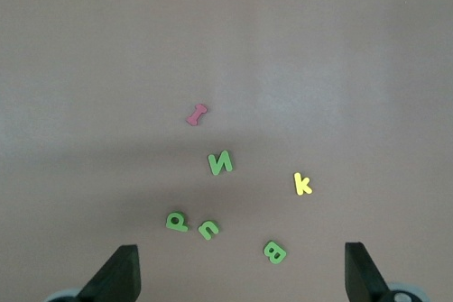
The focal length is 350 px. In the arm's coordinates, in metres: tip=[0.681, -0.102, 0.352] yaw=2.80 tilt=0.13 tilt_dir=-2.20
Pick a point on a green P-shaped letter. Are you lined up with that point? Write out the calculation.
Green P-shaped letter: at (175, 221)
Going straight down, the gripper lands at: (248, 164)
Error right in the image ≈ -0.107 m
Error up in the image ≈ -0.082 m
Image right, in the arm's axes = (cos(yaw), sin(yaw)) = (cos(2.80), sin(2.80)) = (-0.942, 0.335)
Image up, in the arm's axes = (-sin(yaw), cos(yaw)) = (-0.335, -0.942)
Move = error right × image right + error up × image up = -0.107 × (-0.942, 0.335) + (-0.082) × (-0.335, -0.942) = (0.128, 0.041) m
Target = tip + move = (0.681, -0.102) + (0.128, 0.041) = (0.809, -0.061) m
Length of the move = √(0.128² + 0.041²) = 0.134 m
Lined up (within 0.02 m)? 0.134 ≥ 0.02, so no
